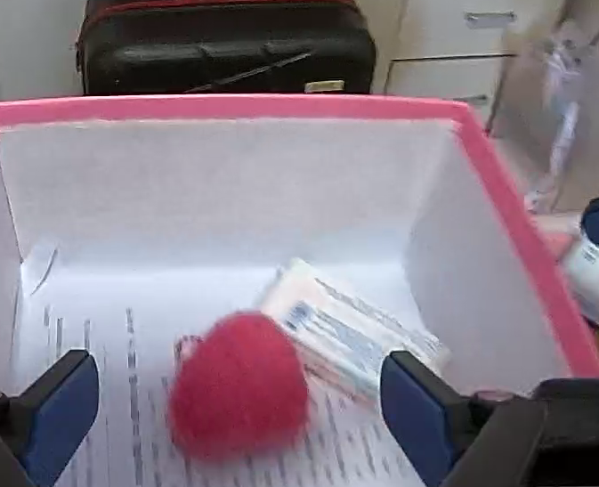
1. Where in the image can you see the fluffy red pompom? (Use 'unknown' if it's out of view.)
(235,387)
2. How far does the spot at (54,327) lie from the point of view of this shot (m)? Leave out the unit.
0.294
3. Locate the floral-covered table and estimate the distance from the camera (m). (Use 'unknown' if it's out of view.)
unknown
4. Find a white tissue pack. Give the pixel, then the depth in m. (Use 'unknown' if it's out of view.)
(349,329), 0.295 m
